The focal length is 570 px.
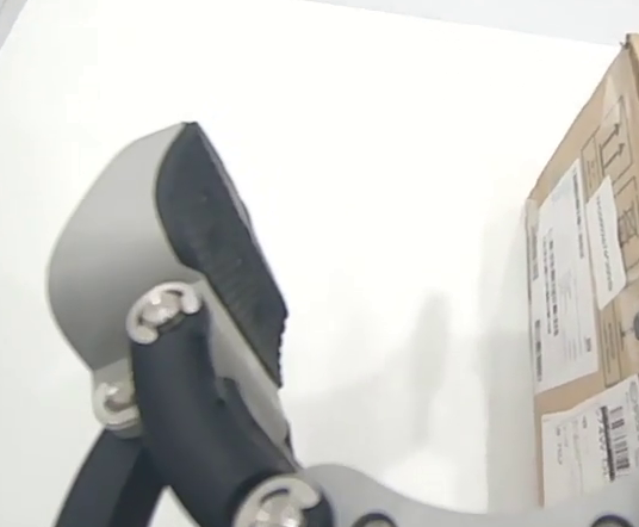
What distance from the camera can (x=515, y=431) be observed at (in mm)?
317

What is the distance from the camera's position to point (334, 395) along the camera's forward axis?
329 millimetres

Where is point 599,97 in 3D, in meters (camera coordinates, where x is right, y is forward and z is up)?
(0.122, 0.229, 0.072)

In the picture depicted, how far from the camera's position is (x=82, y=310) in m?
0.101

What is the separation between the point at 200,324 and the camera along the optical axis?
9.1cm

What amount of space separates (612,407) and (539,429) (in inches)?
3.88

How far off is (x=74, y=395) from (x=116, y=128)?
0.497 ft

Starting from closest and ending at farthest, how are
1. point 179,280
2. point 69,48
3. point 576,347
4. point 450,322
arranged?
point 179,280
point 576,347
point 450,322
point 69,48

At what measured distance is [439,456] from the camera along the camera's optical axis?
316mm

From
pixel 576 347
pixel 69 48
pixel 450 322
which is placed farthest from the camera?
pixel 69 48

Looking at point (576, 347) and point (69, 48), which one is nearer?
point (576, 347)

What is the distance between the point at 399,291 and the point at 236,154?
13.2 centimetres

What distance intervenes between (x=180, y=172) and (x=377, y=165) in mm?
270

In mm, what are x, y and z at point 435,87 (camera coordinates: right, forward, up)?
(77, 384, 121)

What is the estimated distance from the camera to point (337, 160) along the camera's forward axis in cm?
37.0

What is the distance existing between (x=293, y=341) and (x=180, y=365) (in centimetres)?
25.1

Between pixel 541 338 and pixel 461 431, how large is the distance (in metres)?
0.066

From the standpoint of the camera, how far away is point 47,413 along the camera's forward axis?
13.10 inches

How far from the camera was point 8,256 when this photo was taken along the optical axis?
0.358m

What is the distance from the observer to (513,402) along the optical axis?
0.321 m

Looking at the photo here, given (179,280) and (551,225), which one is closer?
(179,280)

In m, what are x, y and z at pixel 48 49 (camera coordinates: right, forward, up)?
(-0.173, 0.400, 0.137)

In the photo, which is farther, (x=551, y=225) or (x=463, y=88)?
(x=463, y=88)
